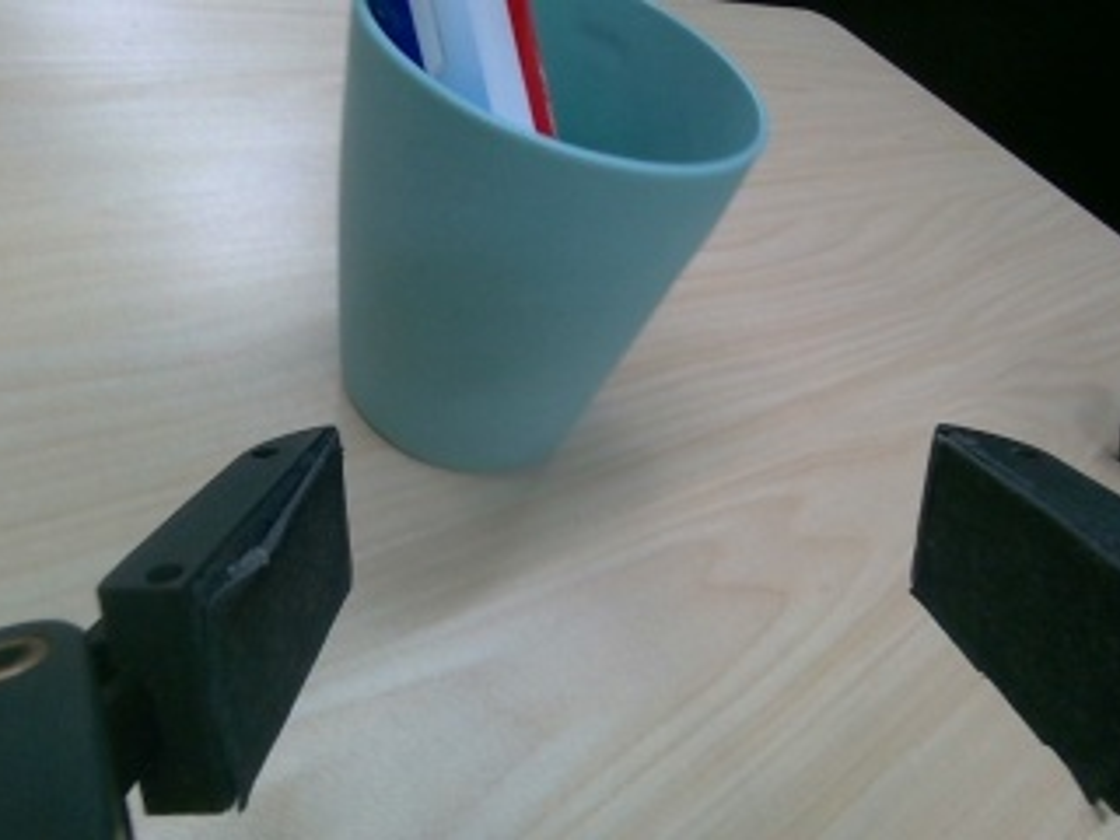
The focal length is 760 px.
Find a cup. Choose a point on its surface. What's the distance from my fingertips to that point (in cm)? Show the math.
Where the fingertips would meet: at (621, 470), depth ≈ 11.4 cm
Cup: at (516, 264), depth ≈ 14.2 cm
Ahead = object depth - fingertip depth = 14.2 - 11.4 = 2.8 cm
Right of the fingertips ≈ -1.7 cm
Down from the fingertips ≈ -3.7 cm
Total distance = √(ahead² + right² + down²) = √(2.8² + (-1.7)² + (-3.7)²) = 4.9 cm
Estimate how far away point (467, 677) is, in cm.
16.7
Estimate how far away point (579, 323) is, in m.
0.16
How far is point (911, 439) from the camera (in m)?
0.28
